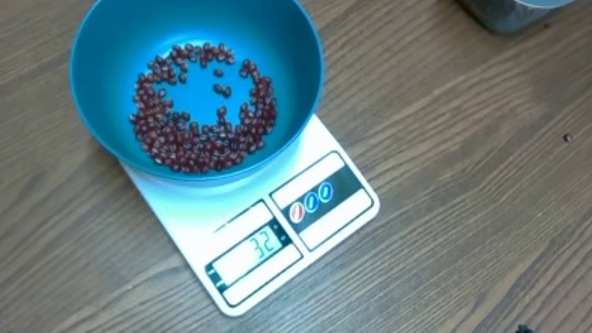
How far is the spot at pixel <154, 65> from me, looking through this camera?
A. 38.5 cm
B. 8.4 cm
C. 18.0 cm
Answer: A
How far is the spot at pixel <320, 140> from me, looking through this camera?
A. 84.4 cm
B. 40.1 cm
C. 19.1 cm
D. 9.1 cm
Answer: B
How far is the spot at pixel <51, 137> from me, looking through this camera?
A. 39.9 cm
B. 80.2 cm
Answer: A
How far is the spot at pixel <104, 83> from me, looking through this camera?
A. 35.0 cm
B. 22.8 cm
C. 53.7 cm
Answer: A
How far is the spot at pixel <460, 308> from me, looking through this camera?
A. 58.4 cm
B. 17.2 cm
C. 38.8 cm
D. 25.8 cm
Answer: C
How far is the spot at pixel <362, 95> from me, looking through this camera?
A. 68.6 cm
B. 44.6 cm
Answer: B
